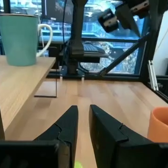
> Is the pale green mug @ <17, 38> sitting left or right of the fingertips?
The pale green mug @ <17, 38> is positioned to the gripper's left.
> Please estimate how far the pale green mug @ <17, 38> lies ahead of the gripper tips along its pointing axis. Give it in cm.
In the gripper's forward direction, the gap from the tips to the pale green mug @ <17, 38> measures 27.6 cm.
